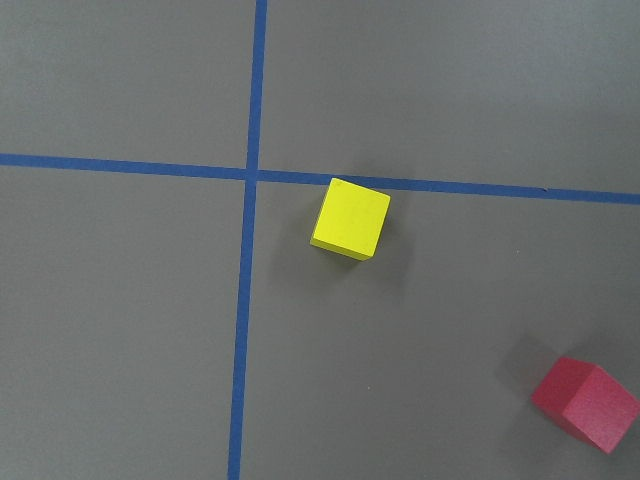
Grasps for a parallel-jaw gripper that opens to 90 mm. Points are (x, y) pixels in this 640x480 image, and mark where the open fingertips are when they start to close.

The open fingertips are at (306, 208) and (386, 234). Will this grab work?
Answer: Yes

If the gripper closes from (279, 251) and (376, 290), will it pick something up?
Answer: No

